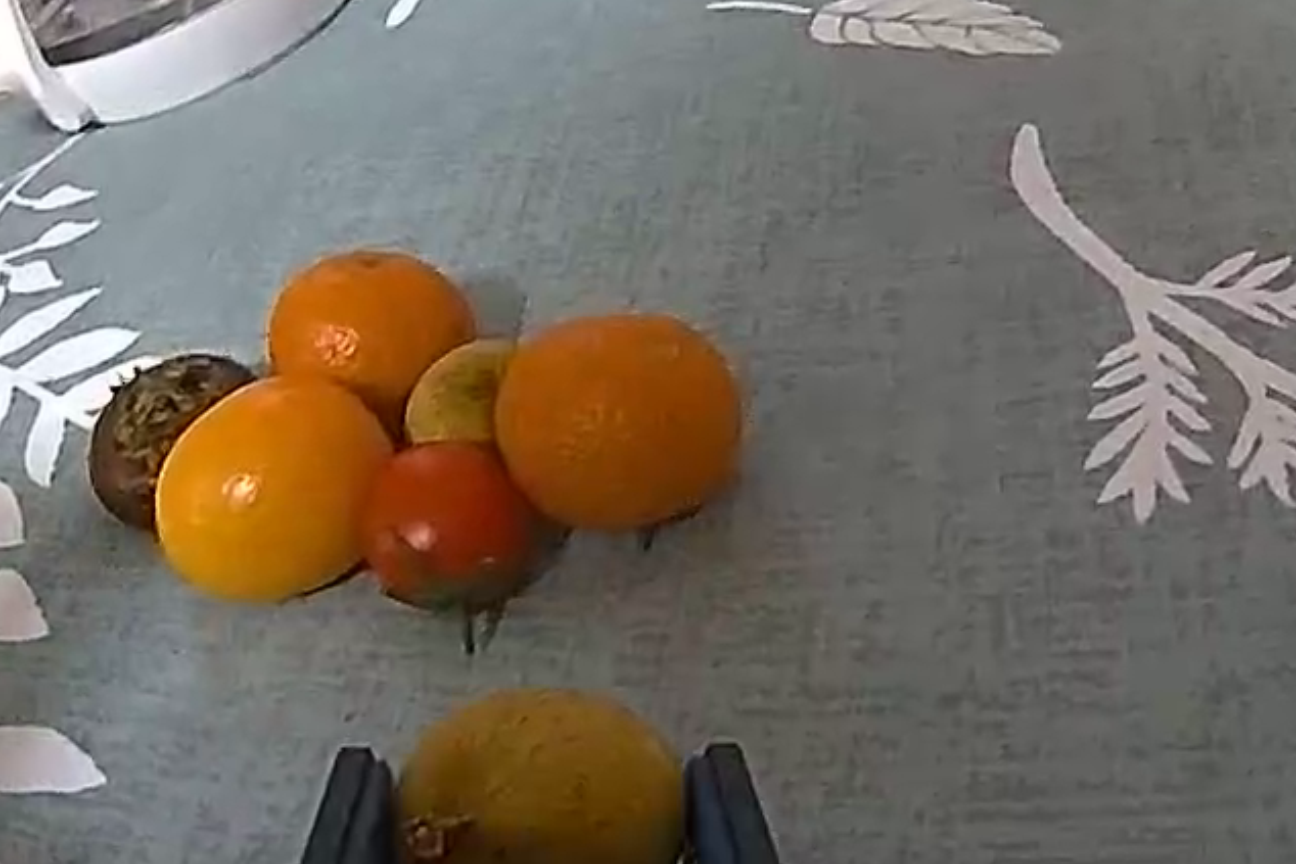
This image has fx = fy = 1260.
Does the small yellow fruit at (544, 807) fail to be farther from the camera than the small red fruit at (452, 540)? yes
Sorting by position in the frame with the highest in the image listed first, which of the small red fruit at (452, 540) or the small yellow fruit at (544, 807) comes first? the small red fruit
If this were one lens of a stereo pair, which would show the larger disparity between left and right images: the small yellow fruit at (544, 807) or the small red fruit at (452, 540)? the small yellow fruit
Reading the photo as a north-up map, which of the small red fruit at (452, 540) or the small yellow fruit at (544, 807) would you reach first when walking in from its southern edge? the small yellow fruit
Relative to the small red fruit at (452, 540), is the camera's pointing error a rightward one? yes
